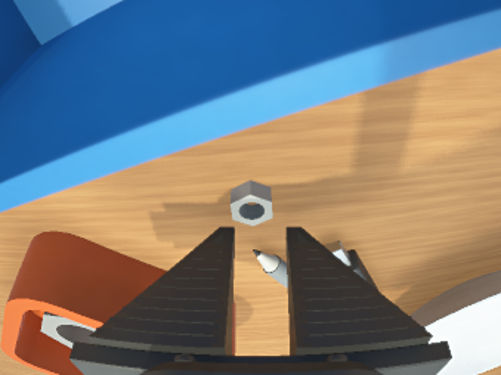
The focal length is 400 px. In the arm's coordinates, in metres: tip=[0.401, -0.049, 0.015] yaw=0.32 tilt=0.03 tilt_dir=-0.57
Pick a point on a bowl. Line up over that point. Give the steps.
Bowl: pixel (498, 318)
Where the gripper would land: (260, 217)
Offset right in the image ≈ 0.147 m
Offset up in the image ≈ -0.104 m
Image right, in the arm's axes = (cos(yaw), sin(yaw)) = (cos(0.32), sin(0.32)) = (0.949, 0.315)
Image up, in the arm's axes = (-sin(yaw), cos(yaw)) = (-0.315, 0.949)
Move = offset right × image right + offset up × image up = 0.147 × (0.949, 0.315) + (-0.104) × (-0.315, 0.949) = (0.172, -0.052) m
New position = tip + move = (0.401, -0.049) + (0.172, -0.052) = (0.573, -0.101) m
Distance to move = √(0.172² + (-0.052)²) = 0.180 m
Lined up to begin with (within 0.02 m)? 0.180 ≥ 0.02, so no
